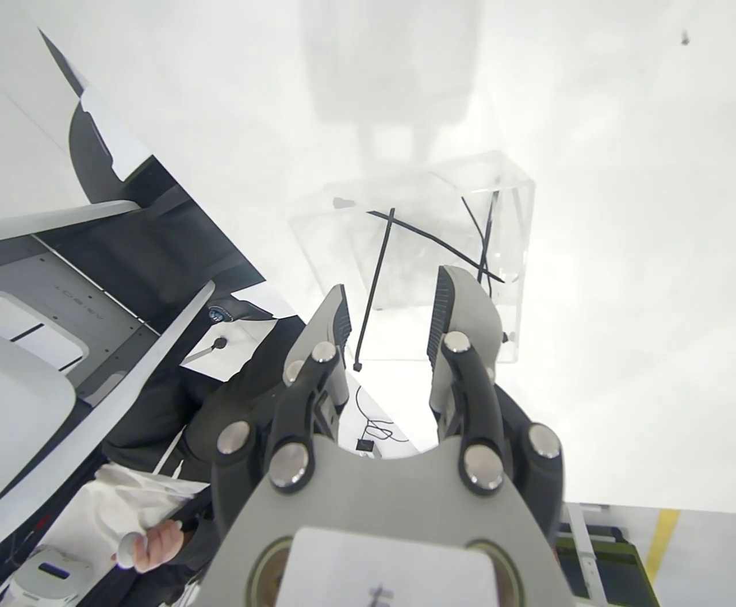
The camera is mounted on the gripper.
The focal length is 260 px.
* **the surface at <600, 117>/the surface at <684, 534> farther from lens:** the surface at <684, 534>
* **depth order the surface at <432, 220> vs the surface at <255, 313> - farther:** the surface at <255, 313>
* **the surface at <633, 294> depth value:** 14.2 centimeters
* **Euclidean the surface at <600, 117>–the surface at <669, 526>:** 304.5 centimeters
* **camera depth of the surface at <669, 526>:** 175.7 centimeters
